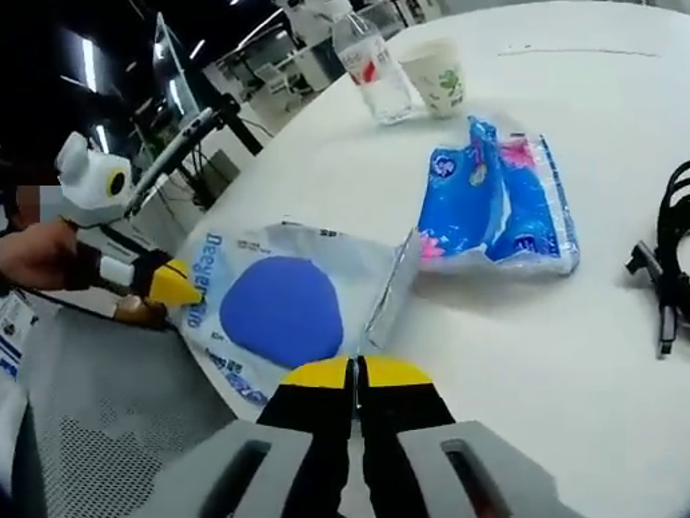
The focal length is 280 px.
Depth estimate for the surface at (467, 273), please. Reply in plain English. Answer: The camera depth at the surface at (467, 273) is 6.4 inches.
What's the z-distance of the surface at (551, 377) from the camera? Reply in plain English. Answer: The distance between the lens and the surface at (551, 377) is 4.0 inches.
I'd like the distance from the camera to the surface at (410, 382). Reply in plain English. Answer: From the lens, the surface at (410, 382) is about 3.4 inches away.
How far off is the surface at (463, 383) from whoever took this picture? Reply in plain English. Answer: The surface at (463, 383) lies at roughly 5.0 inches from the camera.
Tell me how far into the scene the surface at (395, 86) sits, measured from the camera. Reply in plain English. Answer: Looking through the camera, the surface at (395, 86) is about 11.3 inches away.
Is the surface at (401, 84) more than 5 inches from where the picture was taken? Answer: yes
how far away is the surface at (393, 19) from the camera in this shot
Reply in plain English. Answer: The picture puts the surface at (393, 19) at a depth of 81.5 inches.
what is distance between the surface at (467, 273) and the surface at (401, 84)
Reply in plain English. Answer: The distance separating the surface at (467, 273) and the surface at (401, 84) is roughly 10.1 inches.
